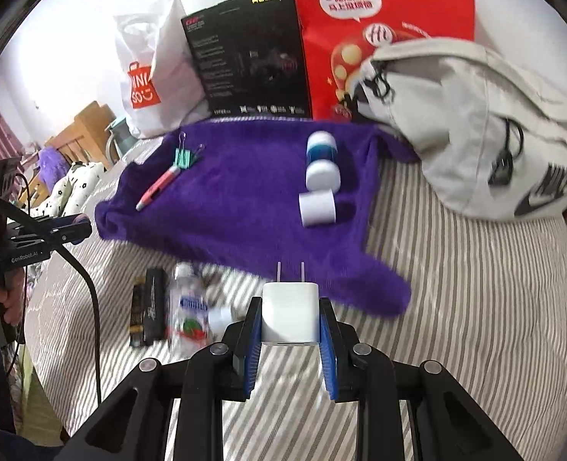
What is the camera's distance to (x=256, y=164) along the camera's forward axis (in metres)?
0.303

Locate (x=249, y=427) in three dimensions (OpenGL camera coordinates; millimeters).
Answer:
(-27, -148, -131)

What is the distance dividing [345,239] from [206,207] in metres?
0.165

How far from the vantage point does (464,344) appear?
135 mm

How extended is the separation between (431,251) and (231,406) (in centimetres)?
22.4

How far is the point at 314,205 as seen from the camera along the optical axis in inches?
8.21

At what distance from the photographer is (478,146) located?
0.141m

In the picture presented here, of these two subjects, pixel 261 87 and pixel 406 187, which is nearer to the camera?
pixel 406 187

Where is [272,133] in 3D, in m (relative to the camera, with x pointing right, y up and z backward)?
(-0.017, 0.137, -0.315)

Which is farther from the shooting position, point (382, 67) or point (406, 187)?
point (406, 187)

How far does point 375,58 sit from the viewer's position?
0.182 meters

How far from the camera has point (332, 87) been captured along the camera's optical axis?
0.928 ft

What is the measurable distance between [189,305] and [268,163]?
0.201 m

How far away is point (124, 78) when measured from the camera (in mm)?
341

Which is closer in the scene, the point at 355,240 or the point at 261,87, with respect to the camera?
the point at 355,240

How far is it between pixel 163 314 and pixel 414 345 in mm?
227

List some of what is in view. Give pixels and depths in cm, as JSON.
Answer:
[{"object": "white plug adapter", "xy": [290, 314], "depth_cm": 10.1}, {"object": "grey backpack", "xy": [477, 129], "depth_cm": 13.3}, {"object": "striped bedsheet", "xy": [457, 282], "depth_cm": 16.8}]

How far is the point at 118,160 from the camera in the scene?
0.522 metres
